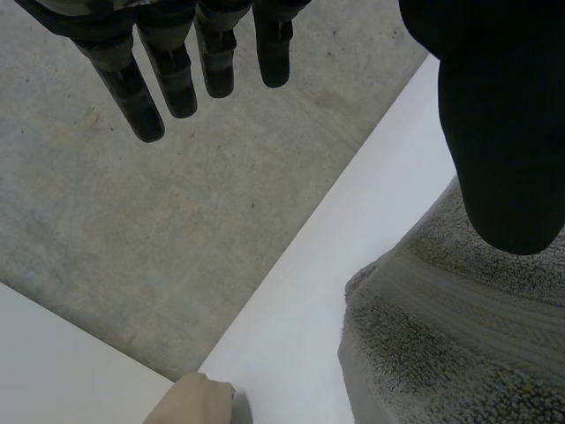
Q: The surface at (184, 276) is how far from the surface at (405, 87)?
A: Around 55.1 centimetres
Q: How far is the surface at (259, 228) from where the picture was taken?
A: Around 65.3 centimetres
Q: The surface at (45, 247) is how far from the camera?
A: Around 59.8 centimetres
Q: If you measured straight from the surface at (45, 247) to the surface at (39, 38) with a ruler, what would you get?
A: Around 34.7 centimetres
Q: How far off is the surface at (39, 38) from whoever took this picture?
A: Around 55.9 centimetres
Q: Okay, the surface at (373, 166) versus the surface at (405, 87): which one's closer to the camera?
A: The surface at (373, 166)
